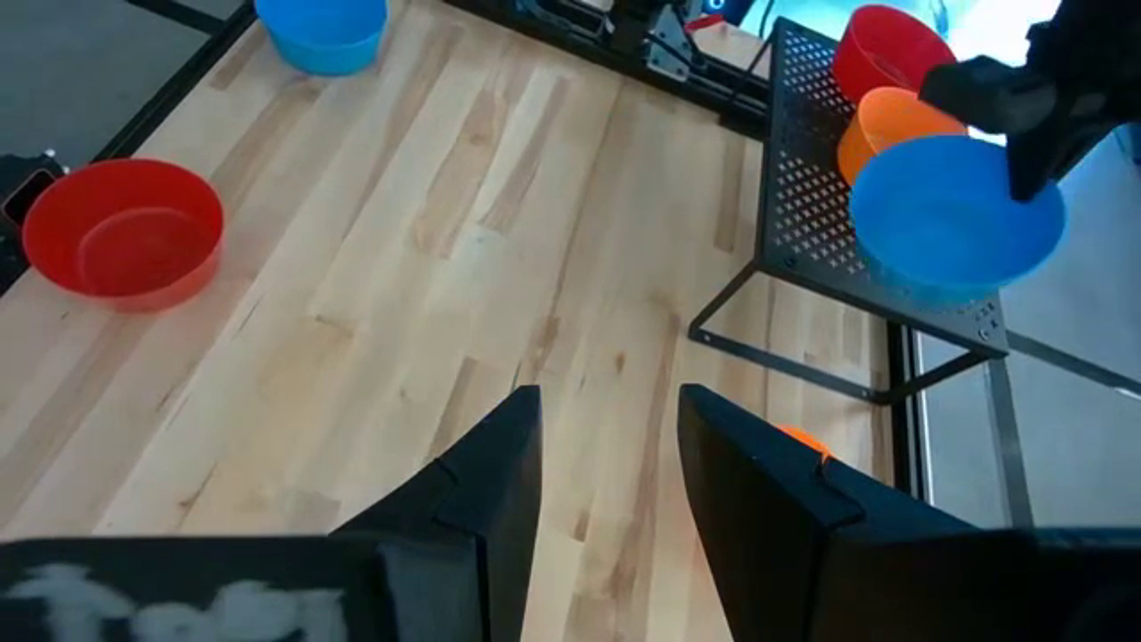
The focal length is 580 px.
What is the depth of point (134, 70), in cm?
148.3
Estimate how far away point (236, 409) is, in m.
0.411
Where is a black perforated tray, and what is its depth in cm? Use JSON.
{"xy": [810, 255], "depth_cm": 44.1}
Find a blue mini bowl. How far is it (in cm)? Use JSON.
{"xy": [952, 239], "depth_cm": 39.3}
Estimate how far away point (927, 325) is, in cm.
44.4
